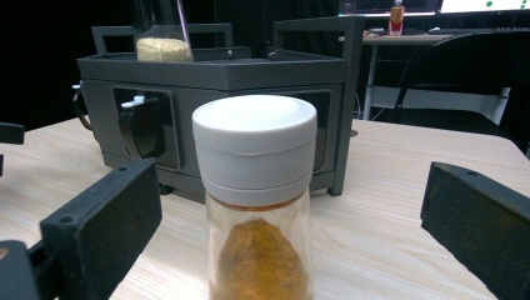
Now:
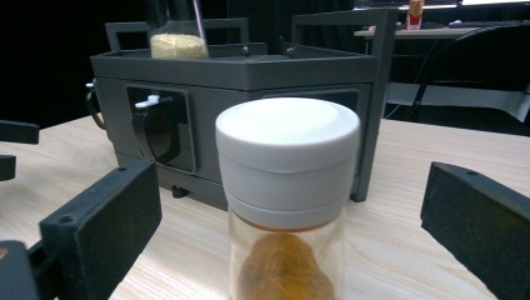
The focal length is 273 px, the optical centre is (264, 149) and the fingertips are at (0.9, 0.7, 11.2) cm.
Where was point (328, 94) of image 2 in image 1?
[303, 94]
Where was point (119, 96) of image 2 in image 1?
[106, 97]
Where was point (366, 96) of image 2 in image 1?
[339, 96]
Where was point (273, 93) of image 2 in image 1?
[251, 92]
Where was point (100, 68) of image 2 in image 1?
[87, 70]
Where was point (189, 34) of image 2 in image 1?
[174, 38]
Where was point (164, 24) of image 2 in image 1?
[149, 28]
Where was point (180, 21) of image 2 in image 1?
[165, 26]
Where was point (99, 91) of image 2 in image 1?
[86, 93]
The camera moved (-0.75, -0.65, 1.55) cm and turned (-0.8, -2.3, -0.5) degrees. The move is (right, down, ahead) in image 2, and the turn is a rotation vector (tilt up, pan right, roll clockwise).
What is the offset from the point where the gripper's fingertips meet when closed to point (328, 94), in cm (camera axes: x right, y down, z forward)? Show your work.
Match in image 1: (303, 94)
Lens distortion: small
Corrected for the turn = (303, 94) rotated by (0.8, 2.3, 0.5) degrees = (315, 90)
Disparity in x = 315 - 328 = -13 px
Pixels from centre = 315 - 264 = 51 px
Depth = (focal length * move right - pixels from centre * move ahead) / disparity = (273 * (-0.75) - 51 * 1.55) / (-13) = (-204.75 - 79.05) / (-13) = -283.8 / (-13) = 21.8 cm
Right of the camera = (x - centre x) * depth / focal length = (328 - 264) * 21.8 / 273 = 5.1 cm
Down from the camera = (y - centre y) * depth / focal length = (94 - 149) * 21.8 / 273 = -4.4 cm
From the fingertips = (right, down, depth) - fingertips = (5.1, -4.4, 21.8) - (0.9, 0.7, 11.2) = (4.2, -5.1, 10.6) cm
Between the fingers? no
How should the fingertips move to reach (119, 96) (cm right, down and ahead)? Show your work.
Match in image 1: (106, 97)
Lens distortion: small
Corrected for the turn = (106, 97) rotated by (0.8, 2.3, 0.5) degrees = (120, 93)
Disparity in y = 93 - 96 = -3 px, too small to triangulate
Depth by eye: about 27.6 cm
Right of the camera = (x - centre x) * depth / focal length = (119 - 264) * 27.6 / 273 = -14.7 cm
Down from the camera = (y - centre y) * depth / focal length = (96 - 149) * 27.6 / 273 = -5.4 cm
From the fingertips = (right, down, depth) - fingertips = (-14.7, -5.4, 27.6) - (0.9, 0.7, 11.2) = (-15.6, -6.1, 16.4) cm
Between the fingers? no
